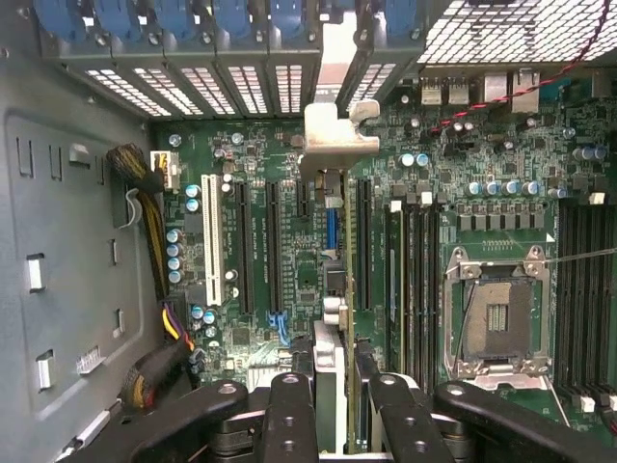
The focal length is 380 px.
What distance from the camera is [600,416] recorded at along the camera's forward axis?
266 millimetres

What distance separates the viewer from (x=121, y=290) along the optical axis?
21.0 centimetres

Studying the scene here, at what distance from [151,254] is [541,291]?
0.271 meters

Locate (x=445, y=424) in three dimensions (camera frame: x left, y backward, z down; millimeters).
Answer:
(-35, -94, 47)

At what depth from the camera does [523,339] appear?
269 mm

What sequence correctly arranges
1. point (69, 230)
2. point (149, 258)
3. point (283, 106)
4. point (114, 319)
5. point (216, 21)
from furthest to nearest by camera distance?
point (149, 258) → point (283, 106) → point (114, 319) → point (69, 230) → point (216, 21)

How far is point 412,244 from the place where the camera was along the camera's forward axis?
0.861 ft

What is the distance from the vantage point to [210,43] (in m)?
0.146

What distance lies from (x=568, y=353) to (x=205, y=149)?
29.6 centimetres

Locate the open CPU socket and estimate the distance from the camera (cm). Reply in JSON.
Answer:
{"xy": [496, 319], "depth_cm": 26.9}

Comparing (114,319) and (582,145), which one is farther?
(582,145)

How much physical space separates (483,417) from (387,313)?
0.177 meters

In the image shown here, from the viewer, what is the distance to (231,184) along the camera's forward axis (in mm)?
255

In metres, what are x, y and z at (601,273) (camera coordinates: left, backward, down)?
(-0.209, -0.267, 0.026)

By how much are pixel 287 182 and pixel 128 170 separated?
10.4 centimetres

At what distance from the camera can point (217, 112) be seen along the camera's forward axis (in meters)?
0.236

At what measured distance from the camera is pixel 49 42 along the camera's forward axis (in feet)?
0.472

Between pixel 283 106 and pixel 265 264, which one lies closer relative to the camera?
pixel 283 106
